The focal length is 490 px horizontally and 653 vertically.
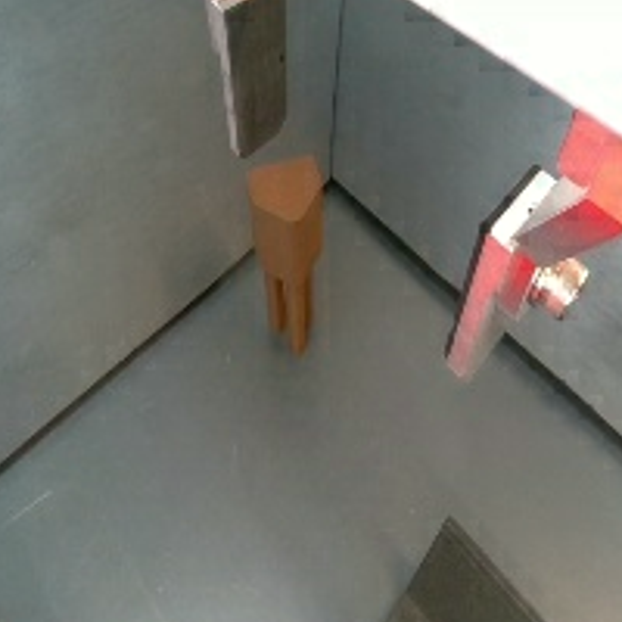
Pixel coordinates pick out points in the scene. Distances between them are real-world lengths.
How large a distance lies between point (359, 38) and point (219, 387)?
9.47 inches

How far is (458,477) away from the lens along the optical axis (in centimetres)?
29.5

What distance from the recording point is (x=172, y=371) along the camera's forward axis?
1.098 ft

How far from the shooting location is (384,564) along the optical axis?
0.272 metres

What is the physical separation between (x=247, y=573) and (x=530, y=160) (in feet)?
0.884

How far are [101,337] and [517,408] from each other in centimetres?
27.7

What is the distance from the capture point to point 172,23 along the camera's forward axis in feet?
1.118

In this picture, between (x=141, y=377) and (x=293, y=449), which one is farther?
(x=141, y=377)

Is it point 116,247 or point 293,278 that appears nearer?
point 293,278

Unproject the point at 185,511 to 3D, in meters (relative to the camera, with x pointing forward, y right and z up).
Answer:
(0.288, -0.075, -0.090)

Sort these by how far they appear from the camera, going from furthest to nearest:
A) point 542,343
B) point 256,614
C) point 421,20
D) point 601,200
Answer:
point 421,20 → point 542,343 → point 256,614 → point 601,200

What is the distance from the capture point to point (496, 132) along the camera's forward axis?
34.1cm

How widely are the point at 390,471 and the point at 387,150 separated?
0.625ft

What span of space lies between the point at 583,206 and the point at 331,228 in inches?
12.29

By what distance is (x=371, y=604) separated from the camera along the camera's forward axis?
10.32 inches

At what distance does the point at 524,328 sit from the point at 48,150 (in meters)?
0.319

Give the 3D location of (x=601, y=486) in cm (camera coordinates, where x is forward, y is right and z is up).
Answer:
(29.0, 17.8, -8.1)

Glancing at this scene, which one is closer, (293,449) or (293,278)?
(293,278)

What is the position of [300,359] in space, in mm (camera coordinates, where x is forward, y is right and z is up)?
(337, -7, -25)

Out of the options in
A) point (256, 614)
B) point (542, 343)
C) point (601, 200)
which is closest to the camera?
point (601, 200)

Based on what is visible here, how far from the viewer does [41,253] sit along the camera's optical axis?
0.304 meters

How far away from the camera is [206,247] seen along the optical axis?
357 millimetres

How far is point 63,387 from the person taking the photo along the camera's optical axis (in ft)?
1.023
